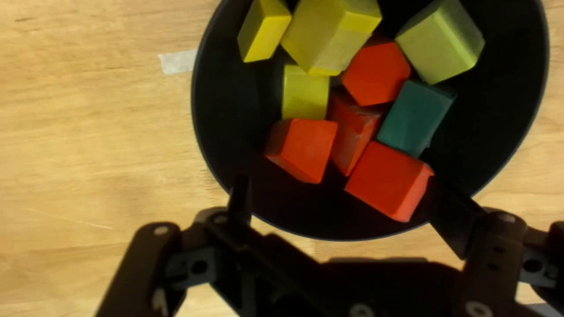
Judging by eye, the green block located at (414, 116) is 0.188 m from the camera.
The longest side of the green block located at (414, 116) is approximately 0.041 m.
The span of the green block located at (414, 116) from edge to edge is 0.028 m.
The red block located at (384, 181) is at a depth of 0.198 m.
